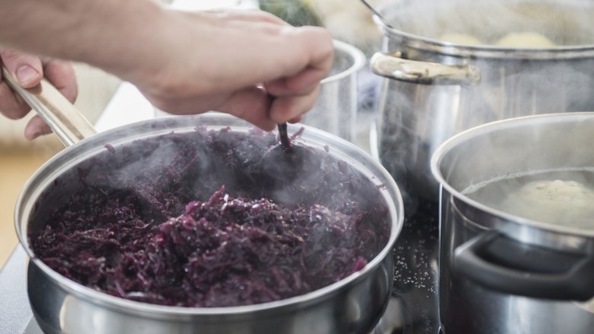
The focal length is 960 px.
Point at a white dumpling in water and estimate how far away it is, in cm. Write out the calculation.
Pixel: (525, 40)
Edge pixels: (497, 40), (554, 43)
Apparent size = √((554 - 497)² + (43 - 40)²) = 57 px
Actual size ≈ 5.6 cm
Depth = focal length × actual size / apparent size = 960 × 5.6 / 57 = 94.3 cm
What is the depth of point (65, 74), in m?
0.858
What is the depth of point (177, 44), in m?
0.594
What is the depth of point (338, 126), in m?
0.953
